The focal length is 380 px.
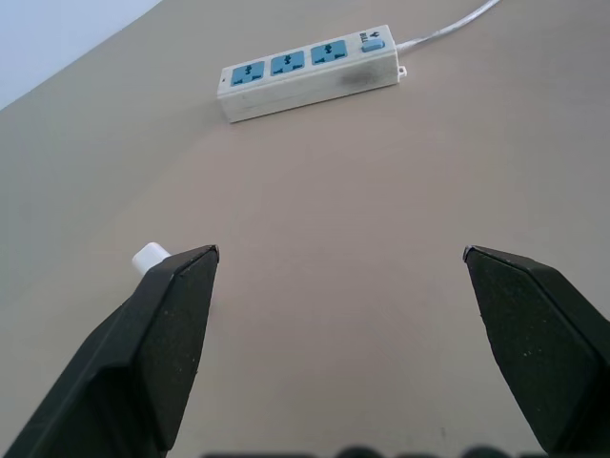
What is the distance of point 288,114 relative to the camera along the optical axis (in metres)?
0.354

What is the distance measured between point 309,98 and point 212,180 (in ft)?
0.387

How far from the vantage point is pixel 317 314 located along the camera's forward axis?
0.734 ft

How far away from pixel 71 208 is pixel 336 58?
0.285 m

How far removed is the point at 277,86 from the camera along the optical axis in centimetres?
34.0

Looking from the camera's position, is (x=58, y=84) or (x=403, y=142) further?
(x=58, y=84)

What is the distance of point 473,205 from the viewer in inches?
9.56

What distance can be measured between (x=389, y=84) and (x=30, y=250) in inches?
13.98

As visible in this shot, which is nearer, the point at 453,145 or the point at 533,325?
the point at 533,325

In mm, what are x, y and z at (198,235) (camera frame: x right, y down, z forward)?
(-82, 4, 291)

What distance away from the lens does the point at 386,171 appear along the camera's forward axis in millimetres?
280

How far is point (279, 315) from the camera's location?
23.0 centimetres

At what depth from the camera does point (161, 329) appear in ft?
0.214

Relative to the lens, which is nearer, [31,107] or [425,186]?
[425,186]

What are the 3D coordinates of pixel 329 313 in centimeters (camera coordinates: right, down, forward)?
(1.5, 4.9, 22.1)

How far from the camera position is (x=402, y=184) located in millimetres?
268

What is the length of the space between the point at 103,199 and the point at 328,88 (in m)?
0.233
